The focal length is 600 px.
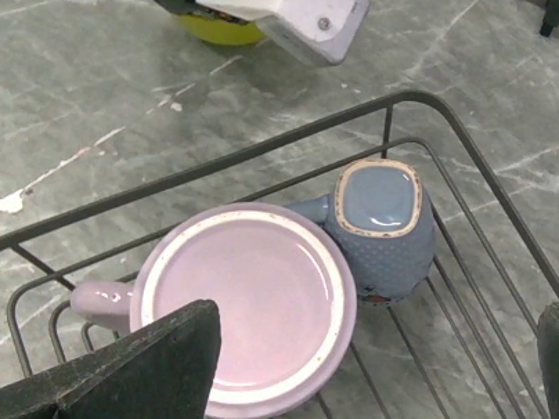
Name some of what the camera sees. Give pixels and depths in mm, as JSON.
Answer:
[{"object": "lilac mug", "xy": [246, 306], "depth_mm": 283}, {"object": "small blue-grey cup", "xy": [382, 210], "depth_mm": 287}]

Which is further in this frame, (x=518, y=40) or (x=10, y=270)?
(x=518, y=40)

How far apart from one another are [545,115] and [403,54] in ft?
0.39

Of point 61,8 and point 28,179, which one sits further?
point 61,8

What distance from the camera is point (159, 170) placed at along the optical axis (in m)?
0.44

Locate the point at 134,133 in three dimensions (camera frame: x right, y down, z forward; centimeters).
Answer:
(-9.8, -5.3, 45.2)

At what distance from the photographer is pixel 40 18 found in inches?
19.67

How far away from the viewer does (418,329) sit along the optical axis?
0.38 meters

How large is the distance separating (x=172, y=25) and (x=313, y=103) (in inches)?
4.98

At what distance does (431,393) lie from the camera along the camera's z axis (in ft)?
1.18

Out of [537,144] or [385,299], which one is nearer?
[385,299]

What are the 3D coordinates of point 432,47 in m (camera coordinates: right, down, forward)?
(0.120, -0.127, 0.464)

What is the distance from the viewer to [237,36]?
44.9 cm

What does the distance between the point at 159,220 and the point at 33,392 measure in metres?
0.33

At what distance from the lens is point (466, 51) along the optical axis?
0.46 metres

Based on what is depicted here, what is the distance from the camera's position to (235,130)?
44.7cm

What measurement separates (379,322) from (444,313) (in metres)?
0.04

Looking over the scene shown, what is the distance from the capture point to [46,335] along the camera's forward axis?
0.40m
